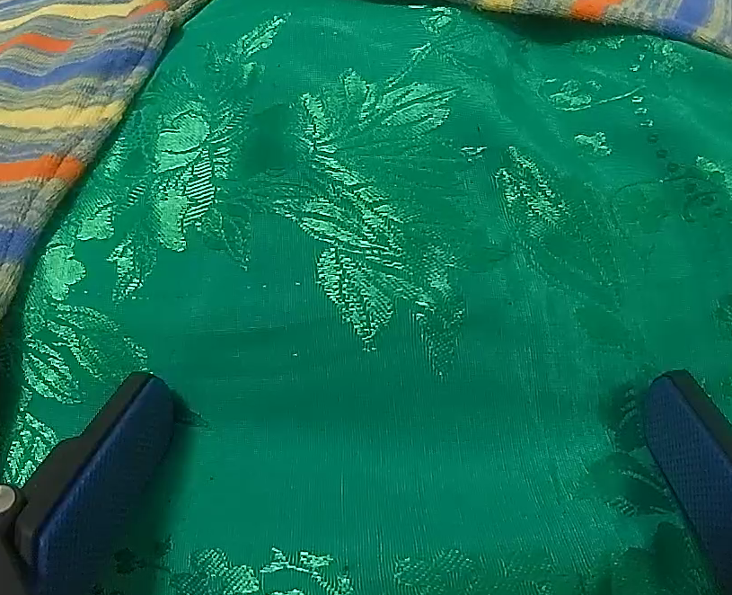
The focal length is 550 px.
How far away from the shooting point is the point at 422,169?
0.120m

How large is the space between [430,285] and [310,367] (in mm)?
28

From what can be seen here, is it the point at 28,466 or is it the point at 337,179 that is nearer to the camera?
the point at 28,466

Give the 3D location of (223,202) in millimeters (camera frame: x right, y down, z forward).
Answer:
(-33, -21, 122)

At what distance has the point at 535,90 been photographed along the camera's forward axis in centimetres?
13.3

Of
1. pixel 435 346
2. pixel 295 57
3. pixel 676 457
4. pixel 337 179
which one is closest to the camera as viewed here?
pixel 676 457

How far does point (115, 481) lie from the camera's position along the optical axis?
0.259 ft

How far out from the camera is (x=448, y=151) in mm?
122

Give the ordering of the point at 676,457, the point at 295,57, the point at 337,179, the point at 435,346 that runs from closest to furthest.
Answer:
1. the point at 676,457
2. the point at 435,346
3. the point at 337,179
4. the point at 295,57

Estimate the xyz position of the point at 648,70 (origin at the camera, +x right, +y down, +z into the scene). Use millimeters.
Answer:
(80, -62, 130)

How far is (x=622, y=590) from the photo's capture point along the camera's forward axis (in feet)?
0.240

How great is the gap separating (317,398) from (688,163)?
0.100 m

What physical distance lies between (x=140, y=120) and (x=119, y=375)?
0.257ft

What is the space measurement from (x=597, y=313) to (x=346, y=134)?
0.234ft

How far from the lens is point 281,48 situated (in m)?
0.151

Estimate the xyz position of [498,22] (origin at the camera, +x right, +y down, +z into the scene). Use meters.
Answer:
(0.041, -0.083, 0.149)

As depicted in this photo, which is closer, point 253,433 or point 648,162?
point 253,433

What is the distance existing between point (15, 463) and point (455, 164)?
11.7 centimetres

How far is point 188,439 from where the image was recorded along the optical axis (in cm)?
9.6

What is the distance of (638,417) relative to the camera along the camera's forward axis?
9.0 centimetres

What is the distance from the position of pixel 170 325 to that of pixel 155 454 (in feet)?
0.092

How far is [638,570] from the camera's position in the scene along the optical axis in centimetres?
7.4
